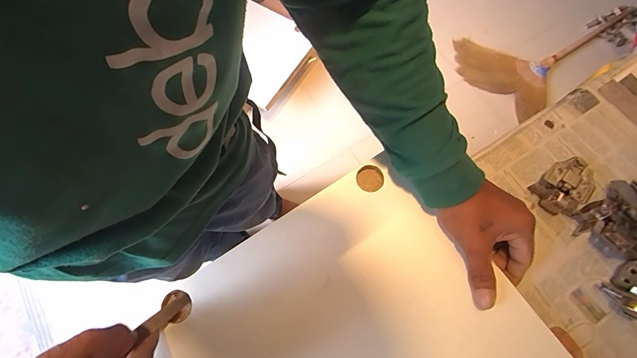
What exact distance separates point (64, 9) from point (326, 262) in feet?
1.03

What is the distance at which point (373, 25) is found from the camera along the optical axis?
262mm

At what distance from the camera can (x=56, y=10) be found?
147 mm

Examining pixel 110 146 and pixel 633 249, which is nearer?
pixel 110 146

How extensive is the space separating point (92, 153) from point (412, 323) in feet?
1.09

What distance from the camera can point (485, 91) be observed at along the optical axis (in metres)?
1.26

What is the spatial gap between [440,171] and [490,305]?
149 mm

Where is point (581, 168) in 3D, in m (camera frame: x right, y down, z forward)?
(0.326, -0.013, 0.402)

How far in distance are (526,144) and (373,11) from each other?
314 millimetres

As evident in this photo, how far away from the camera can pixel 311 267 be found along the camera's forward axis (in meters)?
0.38

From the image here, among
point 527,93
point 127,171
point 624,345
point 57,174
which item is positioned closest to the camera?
point 57,174

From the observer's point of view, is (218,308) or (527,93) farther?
(527,93)

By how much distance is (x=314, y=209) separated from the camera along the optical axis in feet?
1.28

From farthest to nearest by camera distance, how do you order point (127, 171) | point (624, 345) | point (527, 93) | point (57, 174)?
point (527, 93), point (624, 345), point (127, 171), point (57, 174)

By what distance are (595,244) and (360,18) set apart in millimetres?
399

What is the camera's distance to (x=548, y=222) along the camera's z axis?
16.02 inches

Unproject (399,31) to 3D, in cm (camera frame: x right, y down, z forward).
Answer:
(6.6, -12.0, 26.3)

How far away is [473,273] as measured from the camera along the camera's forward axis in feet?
1.14

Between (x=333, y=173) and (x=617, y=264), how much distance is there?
0.96 m

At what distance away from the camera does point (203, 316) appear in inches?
14.21

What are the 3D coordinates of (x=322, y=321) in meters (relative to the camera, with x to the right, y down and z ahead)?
(0.004, 0.159, 0.363)

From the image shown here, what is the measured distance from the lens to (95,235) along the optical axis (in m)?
0.30

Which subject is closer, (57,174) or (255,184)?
(57,174)
